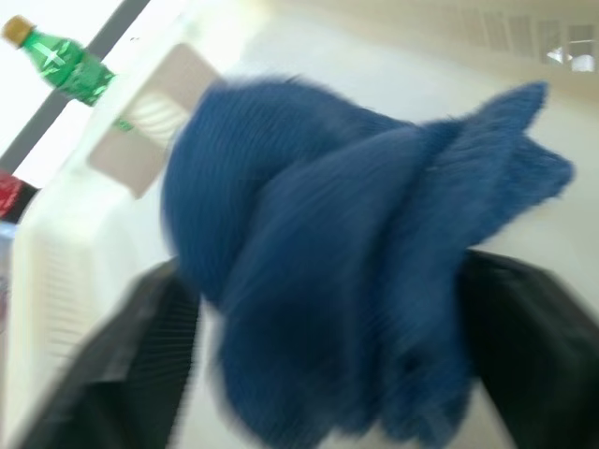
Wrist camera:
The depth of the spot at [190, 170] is 0.079 metres.
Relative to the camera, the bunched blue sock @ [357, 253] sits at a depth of 0.071 metres.
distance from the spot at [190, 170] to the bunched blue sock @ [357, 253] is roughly 0.039 metres
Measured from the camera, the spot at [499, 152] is 0.082 metres away.
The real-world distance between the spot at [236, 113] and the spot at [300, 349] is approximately 0.051 metres.
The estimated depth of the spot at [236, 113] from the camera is 0.078 metres.
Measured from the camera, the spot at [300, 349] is 0.075 metres away.
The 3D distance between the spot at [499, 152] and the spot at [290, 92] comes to 0.049 metres.
